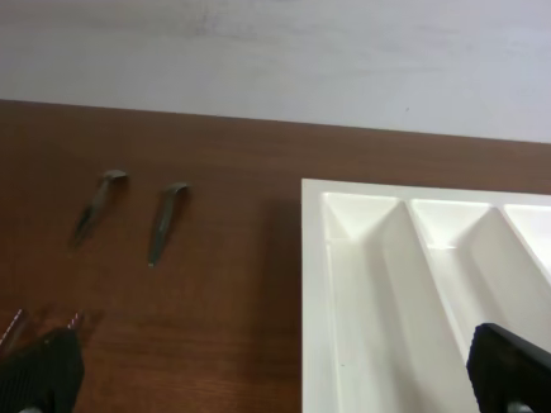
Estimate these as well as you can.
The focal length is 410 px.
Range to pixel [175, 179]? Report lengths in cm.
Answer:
It's about 46.5 cm away.
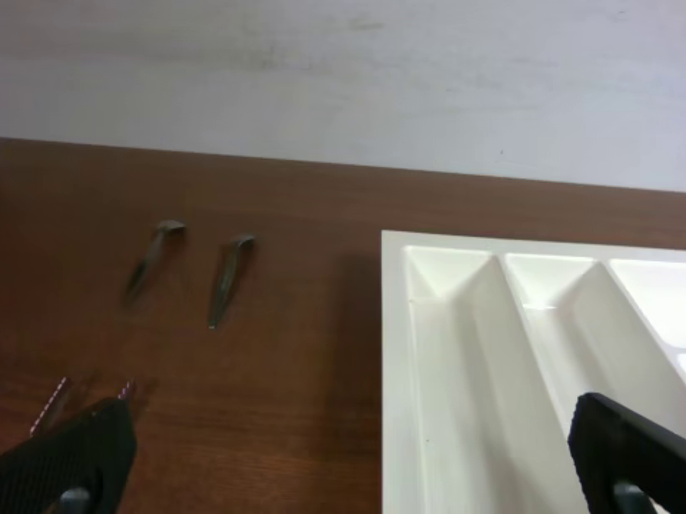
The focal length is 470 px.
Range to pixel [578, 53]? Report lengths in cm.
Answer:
It's about 51.9 cm away.
